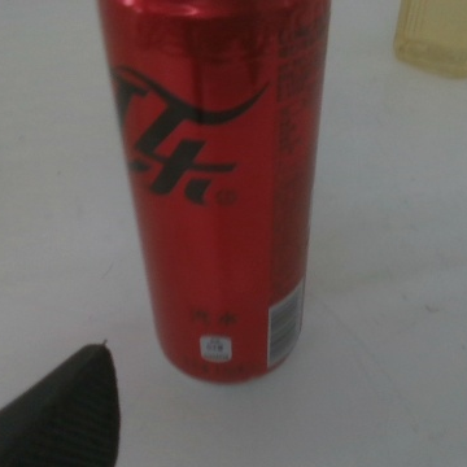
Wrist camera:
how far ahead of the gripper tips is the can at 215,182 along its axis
Roughly 4 centimetres.
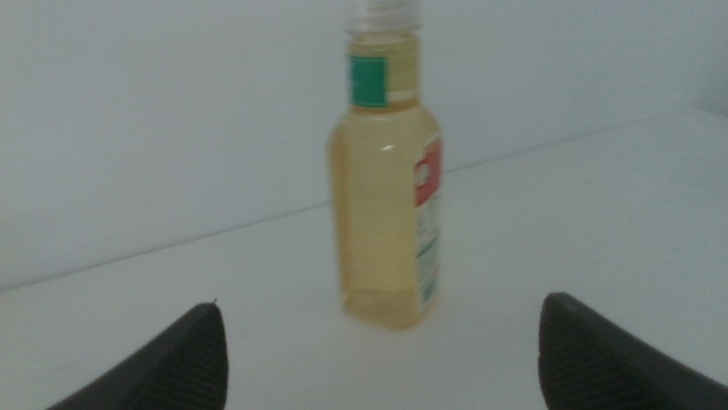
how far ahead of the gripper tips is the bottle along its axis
Roughly 17 centimetres.
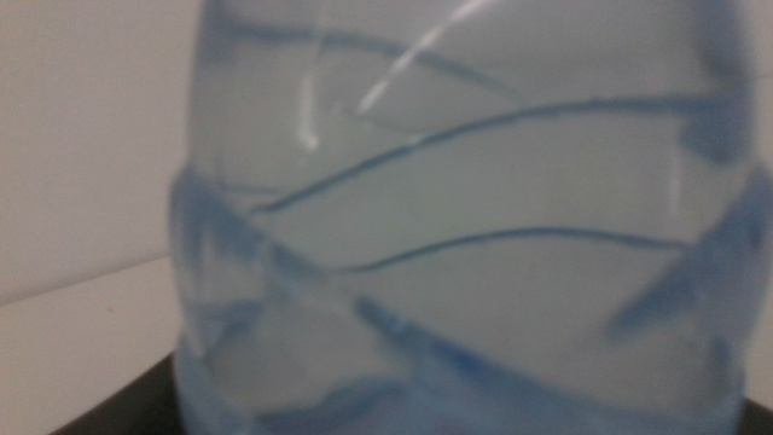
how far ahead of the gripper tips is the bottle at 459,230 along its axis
Roughly 13 centimetres.
